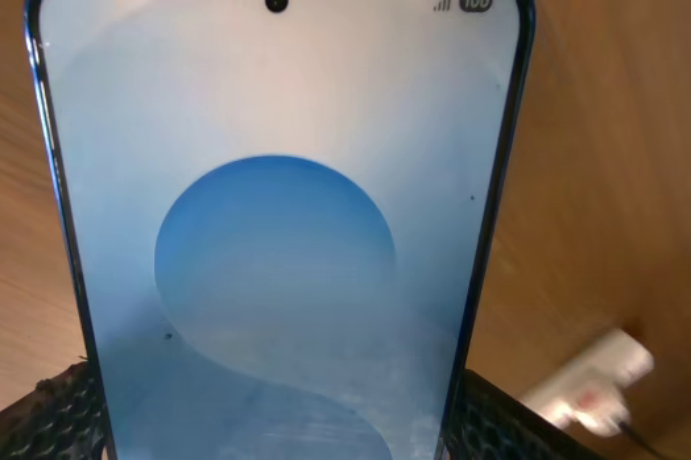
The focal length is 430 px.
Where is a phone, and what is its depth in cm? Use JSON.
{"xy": [278, 131], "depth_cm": 6.8}
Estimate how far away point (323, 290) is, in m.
0.078
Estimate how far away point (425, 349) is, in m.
0.083
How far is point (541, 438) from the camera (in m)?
0.063
